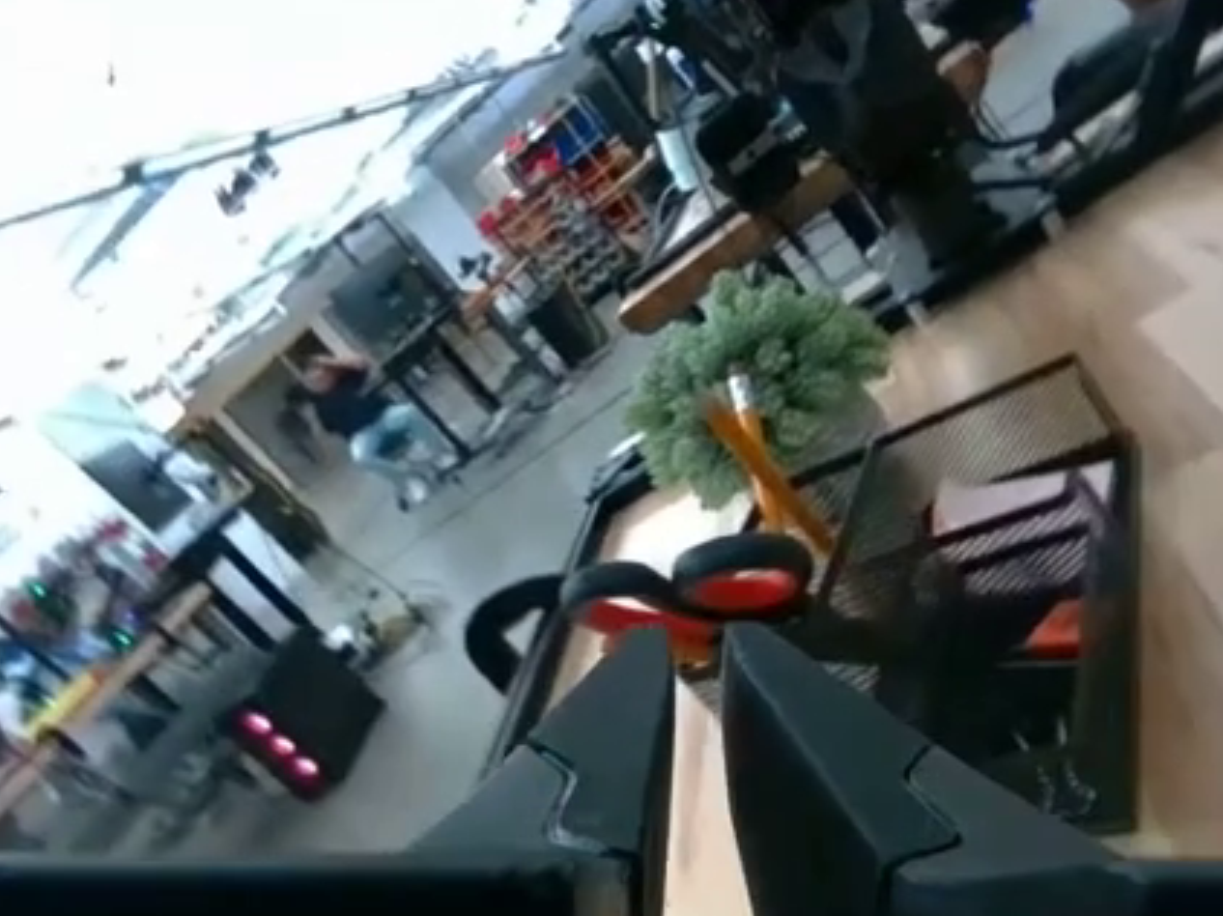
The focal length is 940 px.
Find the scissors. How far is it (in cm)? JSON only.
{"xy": [740, 578], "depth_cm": 25.9}
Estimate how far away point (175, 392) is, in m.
5.088
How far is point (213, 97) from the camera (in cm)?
507.9
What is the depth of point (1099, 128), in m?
0.677
